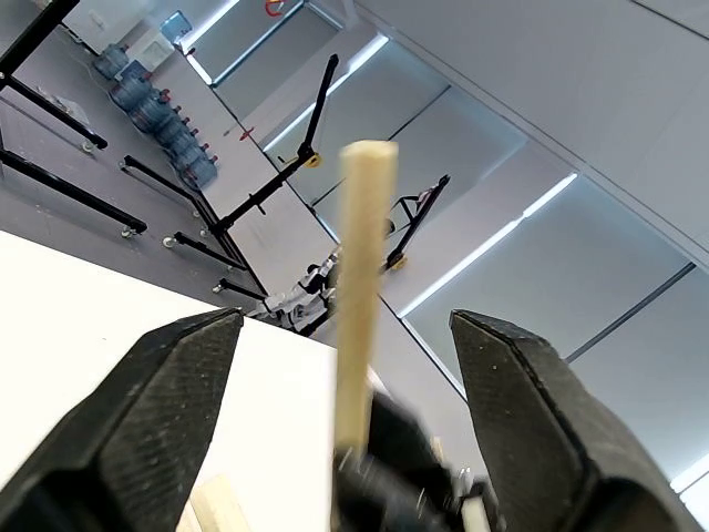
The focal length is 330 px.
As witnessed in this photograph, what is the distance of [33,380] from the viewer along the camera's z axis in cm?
27.7

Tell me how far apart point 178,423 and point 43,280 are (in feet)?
1.351

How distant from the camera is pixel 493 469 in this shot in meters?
0.076

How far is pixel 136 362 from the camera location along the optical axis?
0.209ft

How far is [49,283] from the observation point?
0.359 meters

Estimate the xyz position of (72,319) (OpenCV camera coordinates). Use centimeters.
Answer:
(-29.5, 3.1, 35.2)

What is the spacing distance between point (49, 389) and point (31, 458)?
0.323 meters

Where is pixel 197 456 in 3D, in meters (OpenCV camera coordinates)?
(-0.037, 0.039, 0.080)

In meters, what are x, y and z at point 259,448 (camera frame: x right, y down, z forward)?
(-0.129, 0.216, 0.460)

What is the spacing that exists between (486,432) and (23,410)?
340mm

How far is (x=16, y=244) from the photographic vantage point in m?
0.355

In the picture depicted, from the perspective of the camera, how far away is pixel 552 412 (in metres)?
0.057

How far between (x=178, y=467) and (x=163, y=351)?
0.082 ft

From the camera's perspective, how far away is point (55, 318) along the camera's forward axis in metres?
0.337

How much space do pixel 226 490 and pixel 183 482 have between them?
319mm

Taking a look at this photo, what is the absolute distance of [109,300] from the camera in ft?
1.366

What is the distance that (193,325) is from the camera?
78 millimetres
